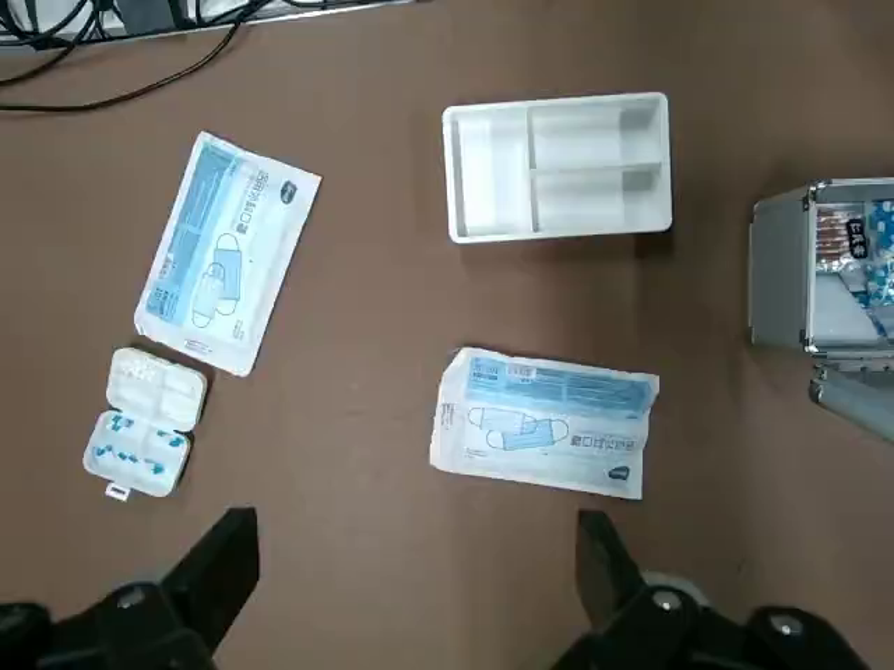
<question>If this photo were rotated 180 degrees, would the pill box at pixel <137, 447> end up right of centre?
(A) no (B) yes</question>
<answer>(B) yes</answer>
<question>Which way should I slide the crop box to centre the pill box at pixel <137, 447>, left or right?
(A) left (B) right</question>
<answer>(A) left</answer>
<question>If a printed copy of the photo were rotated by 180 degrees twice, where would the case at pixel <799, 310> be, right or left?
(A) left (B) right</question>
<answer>(B) right</answer>
